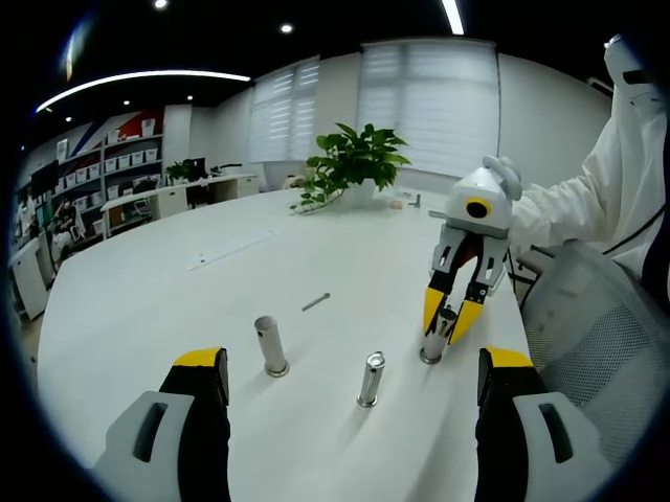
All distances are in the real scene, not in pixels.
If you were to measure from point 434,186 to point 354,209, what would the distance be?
177.6cm

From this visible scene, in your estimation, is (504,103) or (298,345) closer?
(298,345)

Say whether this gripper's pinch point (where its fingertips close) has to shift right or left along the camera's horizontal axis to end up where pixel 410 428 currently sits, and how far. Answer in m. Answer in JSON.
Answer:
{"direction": "right", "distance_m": 0.051}

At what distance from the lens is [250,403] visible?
155 mm

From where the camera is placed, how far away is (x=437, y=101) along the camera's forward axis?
6.290ft

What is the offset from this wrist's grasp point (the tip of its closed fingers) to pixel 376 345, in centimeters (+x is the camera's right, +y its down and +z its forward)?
(2.9, 4.6, 12.5)

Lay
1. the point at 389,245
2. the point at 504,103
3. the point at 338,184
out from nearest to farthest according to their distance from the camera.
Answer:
the point at 389,245
the point at 338,184
the point at 504,103

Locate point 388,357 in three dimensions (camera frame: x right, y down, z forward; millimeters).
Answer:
(45, 113, 225)

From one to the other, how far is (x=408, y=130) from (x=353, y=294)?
250.6 cm

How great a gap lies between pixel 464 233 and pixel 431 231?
0.48 m

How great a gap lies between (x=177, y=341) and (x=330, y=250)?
1.173 ft

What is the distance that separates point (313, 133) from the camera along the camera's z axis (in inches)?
113.23

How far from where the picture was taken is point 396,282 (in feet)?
1.24

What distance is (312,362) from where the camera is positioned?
0.21 metres

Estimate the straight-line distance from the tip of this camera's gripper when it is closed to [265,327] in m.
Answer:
0.09

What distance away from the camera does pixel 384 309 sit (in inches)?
12.10

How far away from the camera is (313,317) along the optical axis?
0.28 m

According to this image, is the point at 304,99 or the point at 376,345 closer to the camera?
the point at 376,345

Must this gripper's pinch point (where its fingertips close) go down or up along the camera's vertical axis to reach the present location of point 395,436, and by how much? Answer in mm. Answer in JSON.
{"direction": "down", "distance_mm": 94}

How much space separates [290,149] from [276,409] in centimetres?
365.1

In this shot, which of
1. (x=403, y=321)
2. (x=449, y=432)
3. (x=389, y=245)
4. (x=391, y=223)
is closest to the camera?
(x=449, y=432)

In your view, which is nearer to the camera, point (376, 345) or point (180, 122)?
point (376, 345)

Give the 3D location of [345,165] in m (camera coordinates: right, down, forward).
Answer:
(-0.009, -0.345, 0.803)

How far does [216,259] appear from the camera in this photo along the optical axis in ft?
1.33

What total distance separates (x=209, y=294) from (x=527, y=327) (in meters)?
0.52

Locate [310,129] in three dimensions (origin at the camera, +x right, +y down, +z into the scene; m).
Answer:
(-0.569, -1.890, 2.893)

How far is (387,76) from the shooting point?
207.1 centimetres
